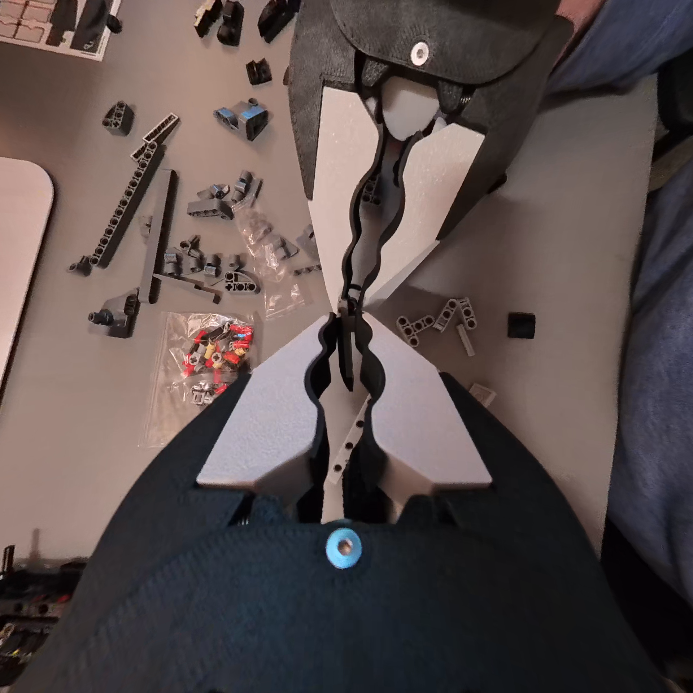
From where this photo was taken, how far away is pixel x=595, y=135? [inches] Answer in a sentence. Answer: The z-distance from the camera to pixel x=595, y=135 is 8.4 inches.
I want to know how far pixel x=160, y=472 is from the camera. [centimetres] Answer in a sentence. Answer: The z-distance from the camera to pixel x=160, y=472 is 6.5 centimetres.
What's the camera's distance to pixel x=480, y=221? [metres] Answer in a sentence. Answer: The estimated depth of pixel x=480, y=221 from the camera is 0.212 metres.
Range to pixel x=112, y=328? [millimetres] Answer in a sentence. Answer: Seen from the camera, pixel x=112, y=328 lies at a depth of 200 millimetres.
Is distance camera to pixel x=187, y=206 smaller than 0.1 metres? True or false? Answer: False
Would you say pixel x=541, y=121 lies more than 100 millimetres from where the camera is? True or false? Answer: True
